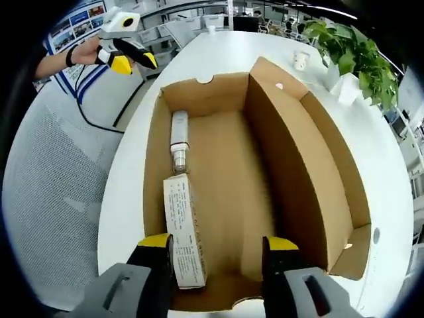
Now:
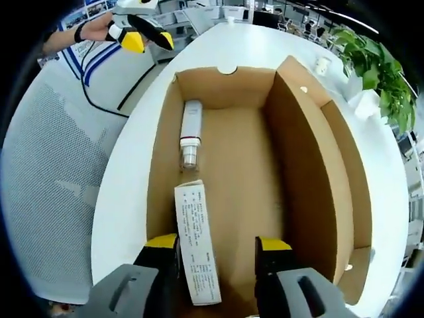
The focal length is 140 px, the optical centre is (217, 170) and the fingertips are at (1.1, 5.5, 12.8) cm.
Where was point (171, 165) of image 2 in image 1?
[164, 168]
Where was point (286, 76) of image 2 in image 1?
[259, 77]
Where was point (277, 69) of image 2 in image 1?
[250, 71]
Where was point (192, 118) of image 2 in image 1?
[179, 126]
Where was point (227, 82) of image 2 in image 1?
[207, 90]
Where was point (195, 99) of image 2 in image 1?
[181, 110]
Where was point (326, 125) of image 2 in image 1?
[307, 117]
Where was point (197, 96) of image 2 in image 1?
[183, 106]
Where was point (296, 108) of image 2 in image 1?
[269, 105]
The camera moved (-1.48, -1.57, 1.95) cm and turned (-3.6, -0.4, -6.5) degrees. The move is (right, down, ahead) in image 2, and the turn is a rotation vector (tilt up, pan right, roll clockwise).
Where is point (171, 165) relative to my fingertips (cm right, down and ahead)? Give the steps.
Match in image 1: (164, 168)
Lens distortion: small
Corrected for the turn = (164, 168) rotated by (3.6, 0.4, 6.5) degrees = (166, 153)
Shift in y = 153 - 165 = -12 px
Pixels from centre = 153 - 170 = -17 px
Depth = (focal length * move down - pixels from centre * move ahead) / shift = (140 * (-1.57) - (-17) * 1.95) / (-12) = (-219.8 - (-33.15)) / (-12) = -186.65 / (-12) = 15.6 cm
Right of the camera ≈ -5.3 cm
Down from the camera ≈ -0.6 cm
Offset = (right, down, depth) - fingertips = (-5.3, -0.6, 15.6) - (1.1, 5.5, 12.8) = (-6.4, -6.1, 2.8) cm
Between the fingers? no
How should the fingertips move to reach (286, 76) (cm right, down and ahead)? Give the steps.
Match in image 1: (259, 77)
Lens distortion: too large to triangulate
Depth by eye ≈ 16.5 cm
Right of the camera ≈ 10.9 cm
Down from the camera ≈ -15.0 cm
Offset = (right, down, depth) - fingertips = (10.9, -15.0, 16.5) - (1.1, 5.5, 12.8) = (9.8, -20.5, 3.7) cm
Between the fingers? no
